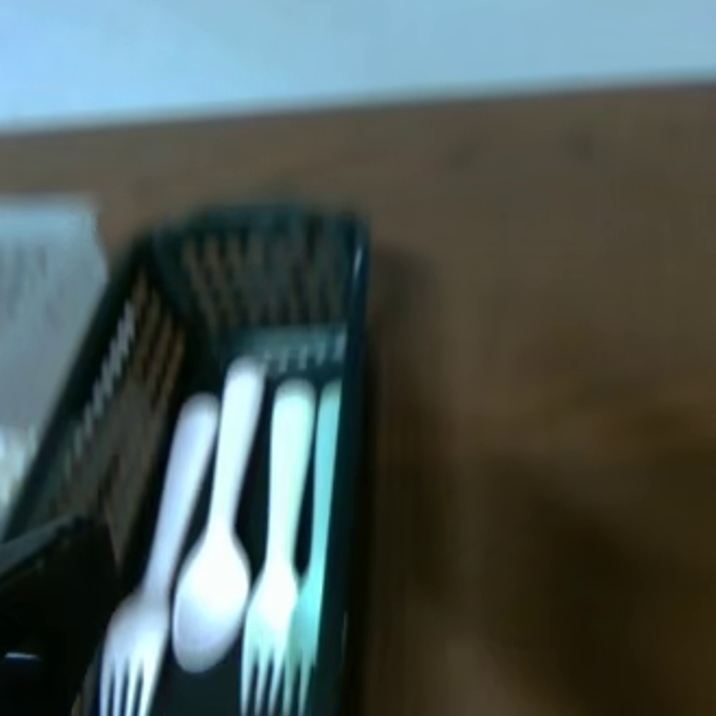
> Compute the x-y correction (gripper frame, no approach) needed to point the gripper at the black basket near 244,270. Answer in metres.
0.108 metres left, 0.064 metres down
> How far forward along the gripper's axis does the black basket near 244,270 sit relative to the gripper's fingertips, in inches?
11.4 inches
